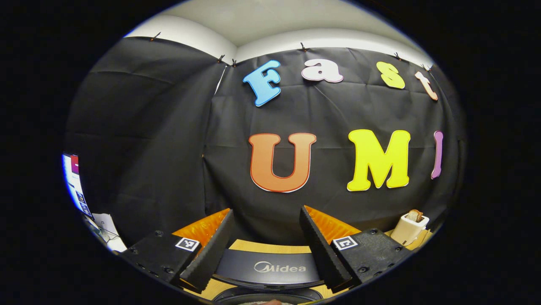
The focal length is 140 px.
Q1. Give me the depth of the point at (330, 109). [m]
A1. Close to 0.521 m.

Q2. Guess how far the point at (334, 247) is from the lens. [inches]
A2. Its depth is about 2.3 in.

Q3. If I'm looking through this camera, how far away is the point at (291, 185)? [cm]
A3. 51.6 cm, roughly.

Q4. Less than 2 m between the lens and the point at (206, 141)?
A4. yes

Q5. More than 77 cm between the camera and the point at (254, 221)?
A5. no

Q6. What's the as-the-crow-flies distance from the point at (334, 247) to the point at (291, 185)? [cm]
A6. Estimated: 46.4 cm.

